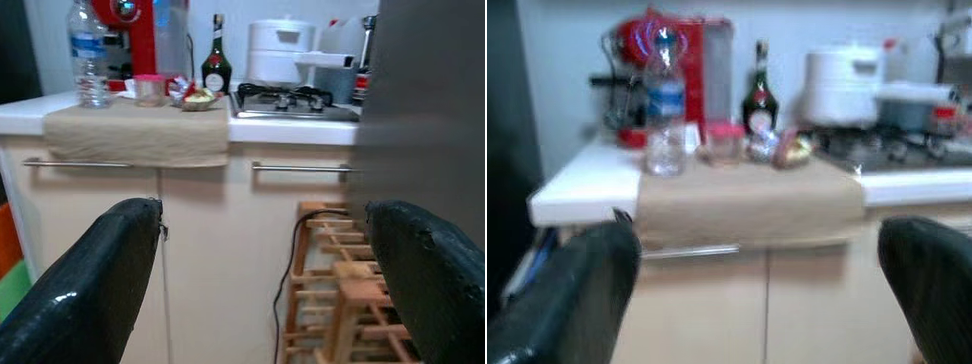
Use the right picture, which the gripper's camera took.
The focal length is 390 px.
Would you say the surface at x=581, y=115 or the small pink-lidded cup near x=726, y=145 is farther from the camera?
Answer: surface at x=581, y=115
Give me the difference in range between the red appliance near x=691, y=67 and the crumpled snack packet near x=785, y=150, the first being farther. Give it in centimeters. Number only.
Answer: 17.3
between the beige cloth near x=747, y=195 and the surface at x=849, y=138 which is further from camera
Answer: surface at x=849, y=138
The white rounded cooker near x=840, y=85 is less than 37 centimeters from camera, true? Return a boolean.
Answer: False
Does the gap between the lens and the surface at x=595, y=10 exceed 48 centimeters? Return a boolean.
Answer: True
